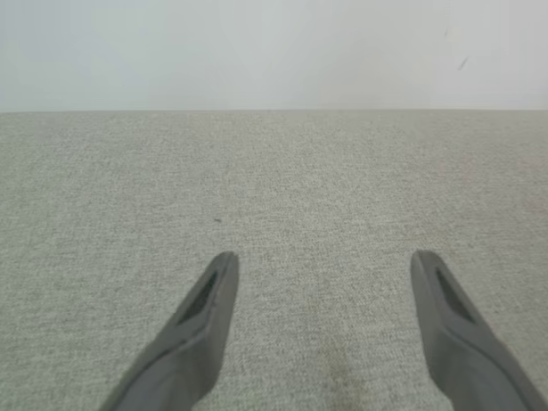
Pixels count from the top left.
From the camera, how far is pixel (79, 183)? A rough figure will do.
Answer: 23 cm
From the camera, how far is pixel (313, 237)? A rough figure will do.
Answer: 19 cm
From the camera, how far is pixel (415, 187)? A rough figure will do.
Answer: 22 cm
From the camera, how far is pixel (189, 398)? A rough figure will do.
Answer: 8 cm
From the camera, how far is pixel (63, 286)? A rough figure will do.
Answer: 17 cm
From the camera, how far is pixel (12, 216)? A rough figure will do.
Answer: 20 cm
